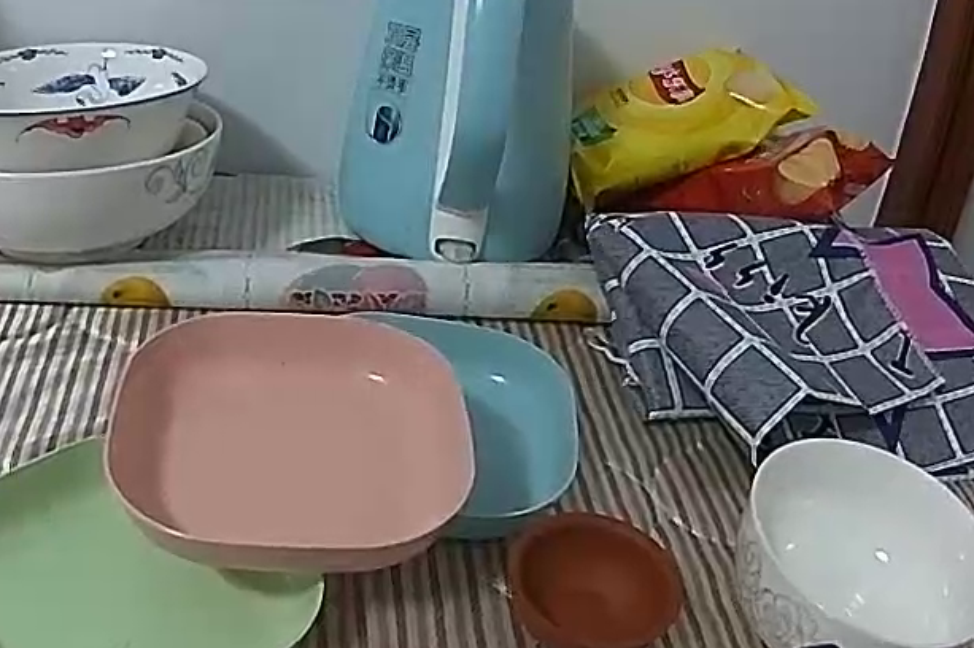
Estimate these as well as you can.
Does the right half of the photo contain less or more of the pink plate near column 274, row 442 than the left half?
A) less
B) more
A
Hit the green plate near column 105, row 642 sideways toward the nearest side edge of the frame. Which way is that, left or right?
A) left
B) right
A
